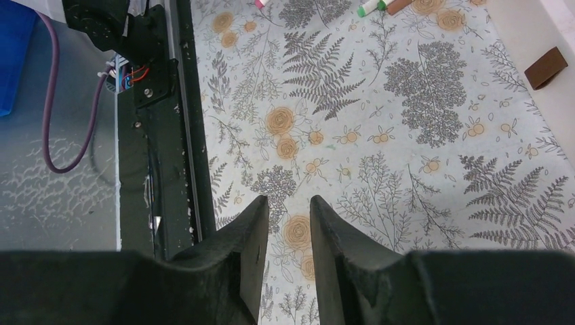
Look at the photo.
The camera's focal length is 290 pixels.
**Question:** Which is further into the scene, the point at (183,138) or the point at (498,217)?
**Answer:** point at (183,138)

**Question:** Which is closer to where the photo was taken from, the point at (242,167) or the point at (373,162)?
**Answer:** point at (373,162)

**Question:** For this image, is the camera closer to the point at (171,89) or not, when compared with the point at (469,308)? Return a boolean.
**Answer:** False

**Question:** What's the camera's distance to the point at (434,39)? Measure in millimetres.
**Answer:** 347

